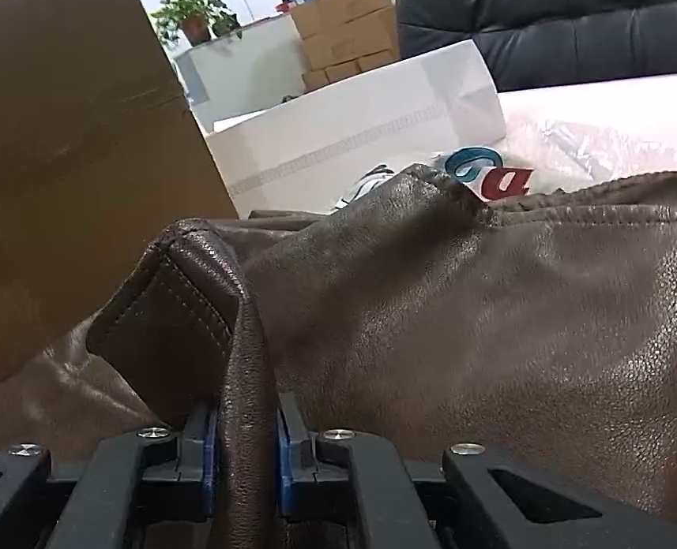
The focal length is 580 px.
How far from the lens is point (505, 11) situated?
160.5 centimetres

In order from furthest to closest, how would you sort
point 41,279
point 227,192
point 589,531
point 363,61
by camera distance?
point 363,61 > point 227,192 > point 41,279 > point 589,531

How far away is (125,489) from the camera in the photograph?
0.238 ft

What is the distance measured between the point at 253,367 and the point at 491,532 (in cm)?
5.9

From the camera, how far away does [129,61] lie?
42.0 cm

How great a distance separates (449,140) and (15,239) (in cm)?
39.1

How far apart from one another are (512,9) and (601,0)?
298 mm

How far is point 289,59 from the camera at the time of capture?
3.182m

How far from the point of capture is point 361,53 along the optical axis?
290.2 centimetres

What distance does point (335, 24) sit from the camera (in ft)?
9.602

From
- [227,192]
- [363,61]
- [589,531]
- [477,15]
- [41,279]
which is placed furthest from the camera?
[363,61]

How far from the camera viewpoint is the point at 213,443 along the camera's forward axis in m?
0.099

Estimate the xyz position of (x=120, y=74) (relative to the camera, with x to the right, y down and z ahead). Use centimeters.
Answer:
(-16.6, -15.7, 41.9)

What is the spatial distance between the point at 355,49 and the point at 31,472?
309.2 cm

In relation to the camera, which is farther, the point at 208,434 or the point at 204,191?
the point at 204,191

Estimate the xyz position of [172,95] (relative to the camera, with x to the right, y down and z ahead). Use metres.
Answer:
(-0.129, -0.144, 0.443)

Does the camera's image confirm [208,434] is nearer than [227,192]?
Yes

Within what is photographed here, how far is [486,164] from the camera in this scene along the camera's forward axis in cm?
35.6

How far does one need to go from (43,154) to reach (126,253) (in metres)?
0.105

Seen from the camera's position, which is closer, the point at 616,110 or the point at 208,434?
the point at 208,434

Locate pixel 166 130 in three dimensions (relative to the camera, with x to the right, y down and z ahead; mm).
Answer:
(-135, -116, 446)

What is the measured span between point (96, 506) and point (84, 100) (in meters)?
0.412

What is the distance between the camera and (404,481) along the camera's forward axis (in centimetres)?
8.1
